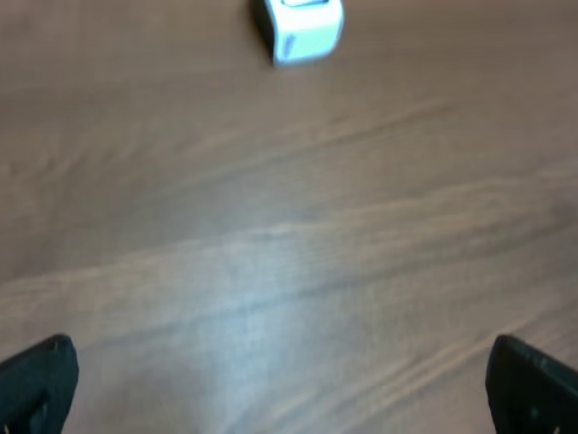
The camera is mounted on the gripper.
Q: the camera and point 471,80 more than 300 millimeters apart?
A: Yes
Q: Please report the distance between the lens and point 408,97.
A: 525 millimeters
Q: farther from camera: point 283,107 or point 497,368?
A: Point 283,107
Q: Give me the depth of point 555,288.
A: 452 millimeters
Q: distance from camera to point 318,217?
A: 426 millimeters
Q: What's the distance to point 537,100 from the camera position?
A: 575 millimeters
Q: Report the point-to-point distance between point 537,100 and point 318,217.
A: 398 millimeters
